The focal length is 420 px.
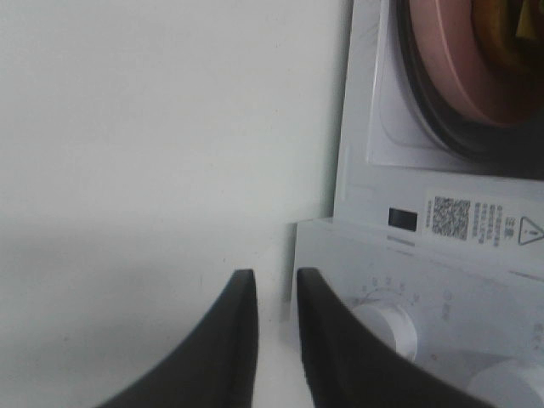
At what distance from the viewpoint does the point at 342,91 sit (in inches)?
13.03

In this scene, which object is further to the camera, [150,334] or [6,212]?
[150,334]

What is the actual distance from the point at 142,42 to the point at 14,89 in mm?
72

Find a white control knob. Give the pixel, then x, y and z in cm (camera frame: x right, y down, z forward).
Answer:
(386,327), at (5.9, 7.2, 22.2)

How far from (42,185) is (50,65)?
0.06 meters

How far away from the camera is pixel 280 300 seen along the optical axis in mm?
334

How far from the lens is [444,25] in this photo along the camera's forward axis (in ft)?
0.93

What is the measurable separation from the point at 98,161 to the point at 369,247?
16.5cm

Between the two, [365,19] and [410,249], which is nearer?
[410,249]

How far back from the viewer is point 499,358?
0.613 feet

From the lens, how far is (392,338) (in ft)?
0.72

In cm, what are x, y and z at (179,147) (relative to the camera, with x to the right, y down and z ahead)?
(-5.8, -2.6, 26.7)

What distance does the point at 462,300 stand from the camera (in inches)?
8.02

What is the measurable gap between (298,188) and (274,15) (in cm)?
12.4

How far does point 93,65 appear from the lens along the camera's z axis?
0.23 meters

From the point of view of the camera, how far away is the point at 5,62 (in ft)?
0.70

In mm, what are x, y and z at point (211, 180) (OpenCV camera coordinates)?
(-41, -5, 284)

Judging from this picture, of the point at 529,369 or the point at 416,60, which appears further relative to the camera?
the point at 416,60
